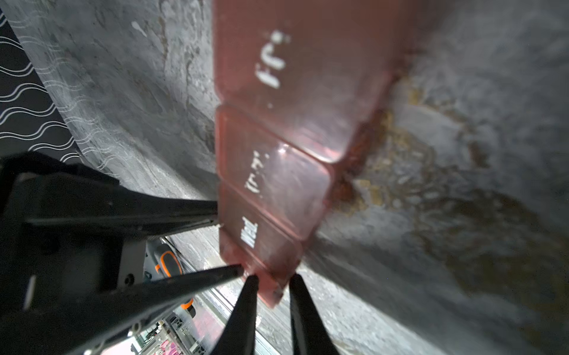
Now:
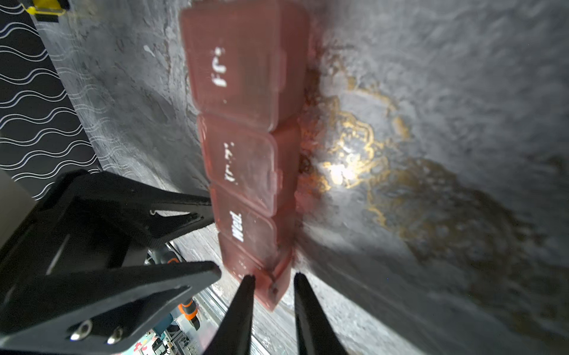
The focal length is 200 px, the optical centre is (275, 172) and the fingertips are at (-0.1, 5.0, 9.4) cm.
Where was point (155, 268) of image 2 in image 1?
[160, 287]
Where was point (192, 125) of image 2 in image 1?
[194, 120]
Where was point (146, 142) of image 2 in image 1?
[135, 131]
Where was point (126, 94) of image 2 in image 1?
[109, 76]
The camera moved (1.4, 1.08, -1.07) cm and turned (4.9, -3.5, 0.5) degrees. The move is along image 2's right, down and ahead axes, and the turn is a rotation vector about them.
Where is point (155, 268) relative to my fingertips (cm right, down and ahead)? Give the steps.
In image 1: (160, 287)
Lens distortion: small
Corrected for the turn = (160, 287) rotated by (-4.9, 3.5, -0.5) degrees = (171, 308)
Disparity in y = 308 - 268 = 40 px
Pixels from centre = 308 - 172 = 136 px
Depth = (focal length · move down - pixels from centre · move ahead) / disparity = (200 · 1.08 - 136 · (-1.07)) / 40 = (216 - (-145.52)) / 40 = 361.52 / 40 = 9.0 cm
Right of the camera ≈ -5.4 cm
Down from the camera ≈ 4.1 cm
Offset = (right, down, depth) - fingertips = (-5.4, 4.1, 9.0) - (-0.1, 5.0, 9.4) = (-5.3, -0.9, -0.4) cm
Would the fingertips close on that exact spot? no
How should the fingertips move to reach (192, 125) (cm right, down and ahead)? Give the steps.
In image 1: (194, 120)
Lens distortion: small
Corrected for the turn = (194, 120) rotated by (-4.9, 3.5, -0.5) degrees = (209, 139)
Disparity in x = 209 - 192 = 17 px
Pixels from centre = 209 - 275 = -66 px
Depth = (focal length · move right - pixels from centre · move ahead) / disparity = (200 · 1.4 - (-66) · (-1.07)) / 17 = (280 - 70.62) / 17 = 209.38 / 17 = 12.3 cm
Right of the camera ≈ -5.1 cm
Down from the camera ≈ -2.7 cm
Offset = (right, down, depth) - fingertips = (-5.1, -2.7, 12.3) - (-0.1, 5.0, 9.4) = (-5.0, -7.7, 2.9) cm
Would the fingertips close on that exact spot? no
